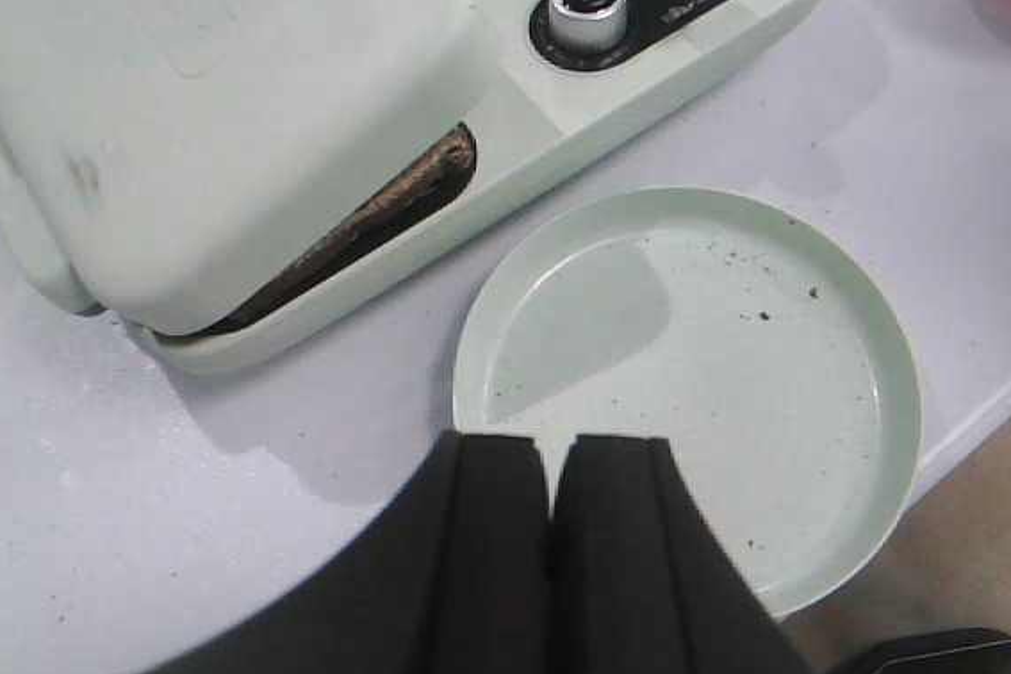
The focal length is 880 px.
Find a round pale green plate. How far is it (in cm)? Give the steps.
Pixel: (690, 316)
Edges: (510, 254), (908, 489)
Apparent size = √((908 − 510)² + (489 − 254)²) = 462 px
Physical size ≈ 18.3 cm
Depth = focal length × physical size ÷ apparent size = 880 × 18.3 ÷ 462 = 34.9 cm
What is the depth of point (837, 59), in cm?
44.3
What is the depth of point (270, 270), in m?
0.303
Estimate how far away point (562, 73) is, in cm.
37.2
